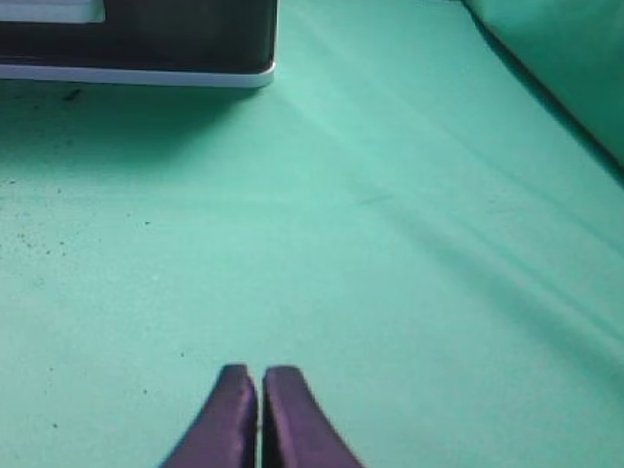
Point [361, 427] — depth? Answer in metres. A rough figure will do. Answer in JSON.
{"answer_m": 0.27}
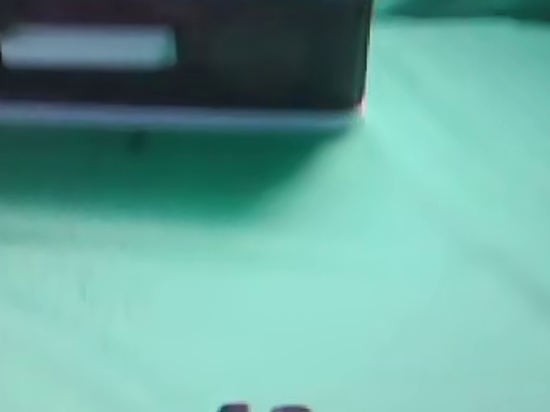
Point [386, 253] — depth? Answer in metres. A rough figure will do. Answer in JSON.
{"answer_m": 0.39}
